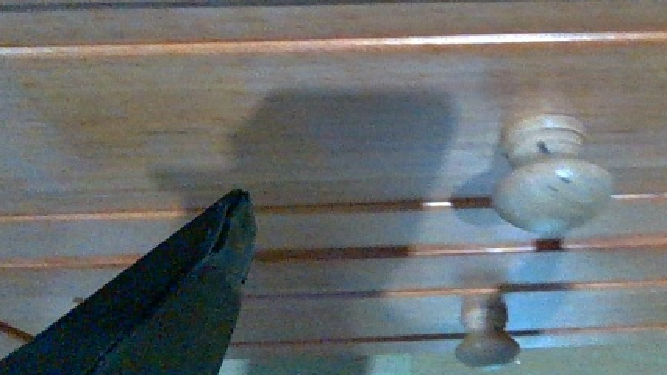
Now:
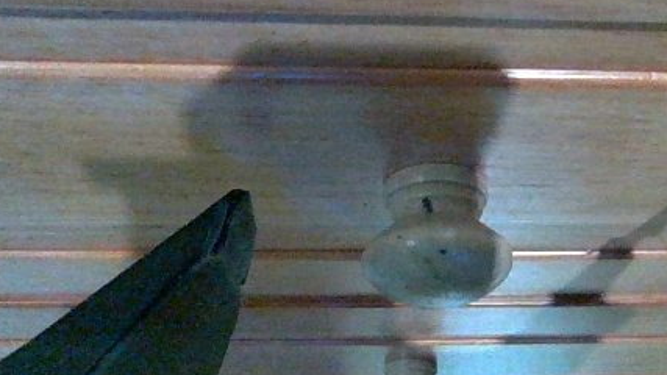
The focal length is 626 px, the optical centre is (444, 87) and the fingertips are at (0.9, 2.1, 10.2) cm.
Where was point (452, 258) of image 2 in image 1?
[574, 186]
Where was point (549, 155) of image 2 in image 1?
[640, 103]
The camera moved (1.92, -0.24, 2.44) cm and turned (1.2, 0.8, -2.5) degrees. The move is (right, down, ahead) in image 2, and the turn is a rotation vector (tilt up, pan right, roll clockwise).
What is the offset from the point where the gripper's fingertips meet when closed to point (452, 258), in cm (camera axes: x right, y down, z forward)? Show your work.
Match in image 1: (574, 186)
Lens distortion: small
Corrected for the turn = (574, 186) rotated by (-1.2, -0.8, 2.5) degrees = (561, 205)
Disparity in x = 561 - 452 = 109 px
Pixels from centre = 561 - 444 = 117 px
Depth = (focal length × move right - pixels from centre × move ahead) / disparity = (626 × 1.92 - 117 × 2.44) / 109 = (1201.92 - 285.48) / 109 = 916.44 / 109 = 8.4 cm
Right of the camera = (x - centre x) × depth / focal length = (452 - 444) × 8.4 / 626 = 0.1 cm
Down from the camera = (y - centre y) × depth / focal length = (258 - 87) × 8.4 / 626 = 2.3 cm
Offset = (right, down, depth) - fingertips = (0.1, 2.3, 8.4) - (0.9, 2.1, 10.2) = (-0.8, 0.2, -1.8) cm
Is that point where the fingertips would close? yes
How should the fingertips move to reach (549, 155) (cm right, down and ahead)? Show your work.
Match in image 1: (640, 103)
Lens distortion: small
Corrected for the turn = (640, 103) rotated by (-1.2, -0.8, 2.5) degrees = (629, 124)
Disparity in x = 629 - 549 = 80 px
Pixels from centre = 629 - 444 = 185 px
Depth = (focal length × move right - pixels from centre × move ahead) / disparity = (626 × 1.92 - 185 × 2.44) / 80 = (1201.92 - 451.4) / 80 = 750.52 / 80 = 9.4 cm
Right of the camera = (x - centre x) × depth / focal length = (549 - 444) × 9.4 / 626 = 1.6 cm
Down from the camera = (y - centre y) × depth / focal length = (155 - 87) × 9.4 / 626 = 1.0 cm
Offset = (right, down, depth) - fingertips = (1.6, 1.0, 9.4) - (0.9, 2.1, 10.2) = (0.7, -1.1, -0.8) cm
Is that point where the fingertips would close? maybe
